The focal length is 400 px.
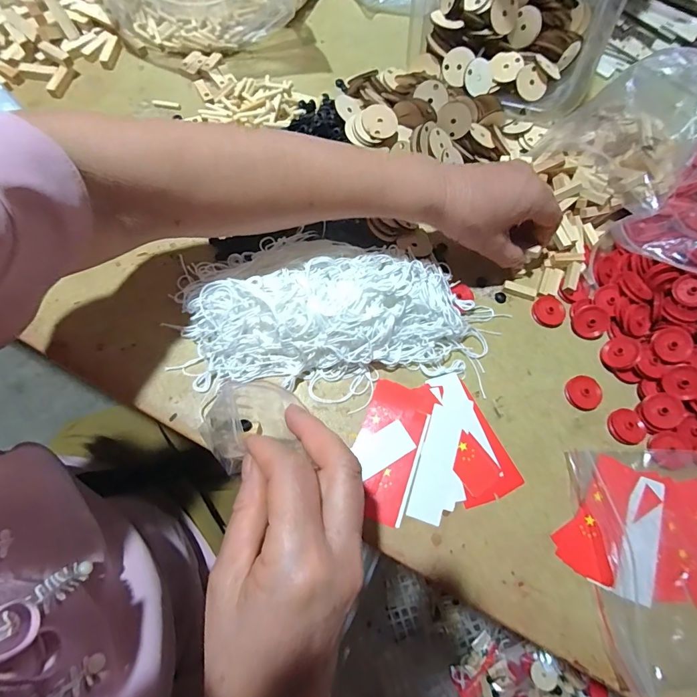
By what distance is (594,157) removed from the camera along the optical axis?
0.380 meters

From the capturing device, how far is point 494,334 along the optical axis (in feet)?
1.177

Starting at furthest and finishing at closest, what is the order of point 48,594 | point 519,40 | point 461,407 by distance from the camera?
1. point 519,40
2. point 461,407
3. point 48,594

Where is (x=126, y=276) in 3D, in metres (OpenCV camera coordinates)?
(-0.201, -0.065, 0.360)

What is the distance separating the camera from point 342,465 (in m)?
0.194

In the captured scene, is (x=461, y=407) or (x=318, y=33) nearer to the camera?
(x=461, y=407)

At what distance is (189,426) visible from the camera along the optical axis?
31.8 centimetres

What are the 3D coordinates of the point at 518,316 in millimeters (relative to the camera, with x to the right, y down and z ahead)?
(157, -30, 367)

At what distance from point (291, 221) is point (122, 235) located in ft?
0.375

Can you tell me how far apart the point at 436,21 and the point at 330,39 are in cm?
14.2

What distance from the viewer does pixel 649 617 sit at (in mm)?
276

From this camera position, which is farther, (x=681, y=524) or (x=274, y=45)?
(x=274, y=45)

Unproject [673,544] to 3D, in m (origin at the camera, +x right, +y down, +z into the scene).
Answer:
(0.244, 0.147, 0.297)

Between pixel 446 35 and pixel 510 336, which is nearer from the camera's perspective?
pixel 510 336

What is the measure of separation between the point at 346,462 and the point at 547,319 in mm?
263

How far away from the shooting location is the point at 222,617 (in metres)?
0.167

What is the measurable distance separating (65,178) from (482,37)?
16.57 inches

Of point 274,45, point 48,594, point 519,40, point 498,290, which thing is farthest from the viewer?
point 274,45

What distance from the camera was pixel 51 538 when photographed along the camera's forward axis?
10.36 inches

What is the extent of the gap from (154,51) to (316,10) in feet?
0.664

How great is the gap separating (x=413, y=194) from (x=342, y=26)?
362 mm

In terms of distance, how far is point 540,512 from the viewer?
0.306 meters

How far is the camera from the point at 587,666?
269 millimetres
